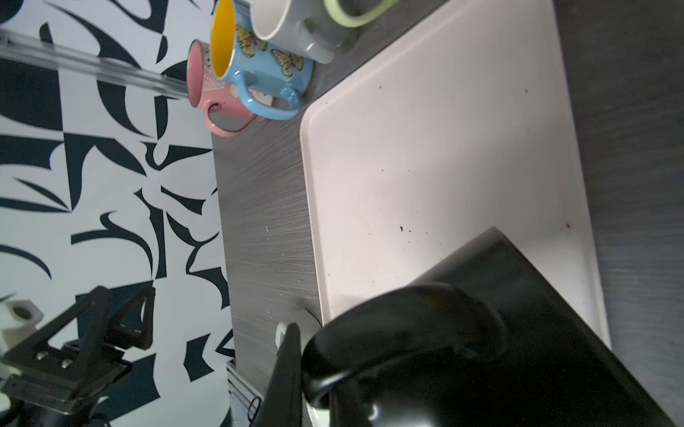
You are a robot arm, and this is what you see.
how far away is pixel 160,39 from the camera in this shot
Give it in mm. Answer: ~514 mm.
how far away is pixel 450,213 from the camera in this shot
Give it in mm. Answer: ~215 mm.
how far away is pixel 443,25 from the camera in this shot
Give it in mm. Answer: ~208 mm.
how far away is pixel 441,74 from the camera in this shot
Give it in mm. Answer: ~212 mm.
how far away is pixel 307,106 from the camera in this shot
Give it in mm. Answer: ~355 mm.
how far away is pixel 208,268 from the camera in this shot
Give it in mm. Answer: ~676 mm.
